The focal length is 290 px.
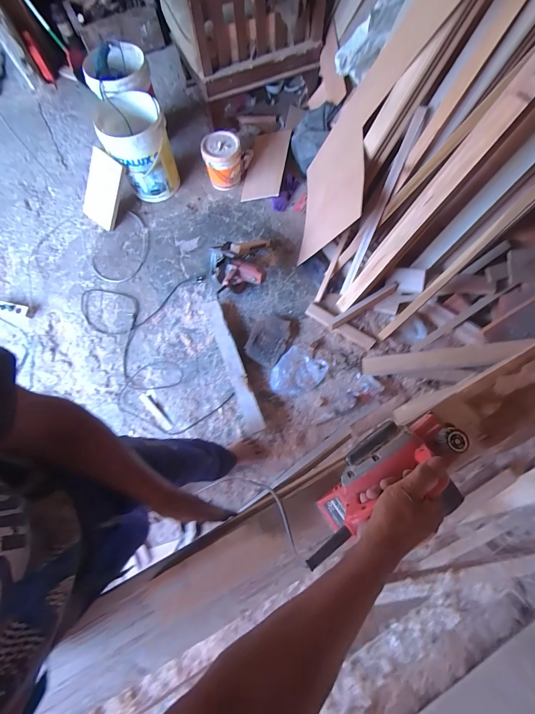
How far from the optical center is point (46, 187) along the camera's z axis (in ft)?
5.238

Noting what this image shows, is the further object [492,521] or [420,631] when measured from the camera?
[492,521]

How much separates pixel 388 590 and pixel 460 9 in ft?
4.976

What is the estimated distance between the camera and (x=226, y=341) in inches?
52.15

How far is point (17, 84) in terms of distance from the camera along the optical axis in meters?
1.824

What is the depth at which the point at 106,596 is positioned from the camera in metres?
0.511

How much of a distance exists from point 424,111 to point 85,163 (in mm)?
1809

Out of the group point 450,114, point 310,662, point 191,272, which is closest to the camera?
point 310,662

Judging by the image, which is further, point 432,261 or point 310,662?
point 432,261

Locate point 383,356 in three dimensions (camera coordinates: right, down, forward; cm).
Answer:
(50.1, -0.1, 126.8)

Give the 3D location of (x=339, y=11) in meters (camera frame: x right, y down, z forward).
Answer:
(0.381, -1.837, 1.561)

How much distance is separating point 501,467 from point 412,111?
1216 millimetres

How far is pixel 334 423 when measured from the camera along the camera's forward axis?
4.078 feet

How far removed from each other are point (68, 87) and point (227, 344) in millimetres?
1963

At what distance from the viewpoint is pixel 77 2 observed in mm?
1680

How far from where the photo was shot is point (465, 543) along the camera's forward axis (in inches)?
28.95

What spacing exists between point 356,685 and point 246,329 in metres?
1.126

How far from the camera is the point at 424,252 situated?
1268 millimetres

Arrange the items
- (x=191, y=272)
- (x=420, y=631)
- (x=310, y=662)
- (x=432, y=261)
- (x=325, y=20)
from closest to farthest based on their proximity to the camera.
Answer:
(x=310, y=662) → (x=420, y=631) → (x=432, y=261) → (x=191, y=272) → (x=325, y=20)

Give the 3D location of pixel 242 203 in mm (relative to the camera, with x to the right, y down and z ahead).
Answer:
(-135, -821, 1569)

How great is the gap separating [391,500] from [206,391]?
1.020m

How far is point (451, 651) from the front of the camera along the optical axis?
84.8 cm

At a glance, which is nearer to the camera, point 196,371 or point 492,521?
point 492,521
